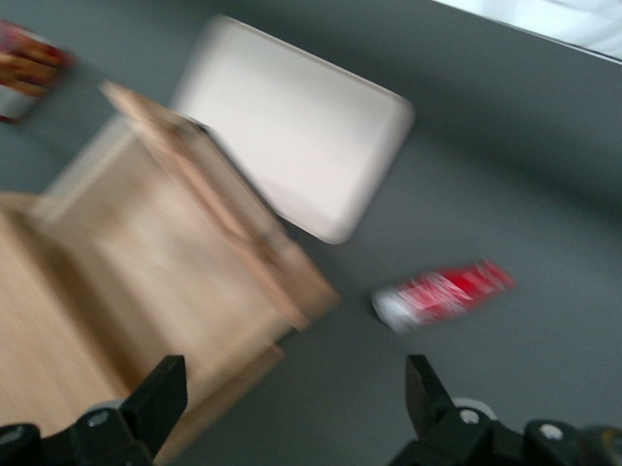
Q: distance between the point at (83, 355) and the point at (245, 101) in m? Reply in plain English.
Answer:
From the point at (83, 355) to the point at (245, 101) it is 0.485 m.
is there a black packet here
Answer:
Nope
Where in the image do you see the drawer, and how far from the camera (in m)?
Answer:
(165, 253), 0.391 m
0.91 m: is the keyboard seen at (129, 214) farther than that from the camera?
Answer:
I can't find the keyboard in this picture.
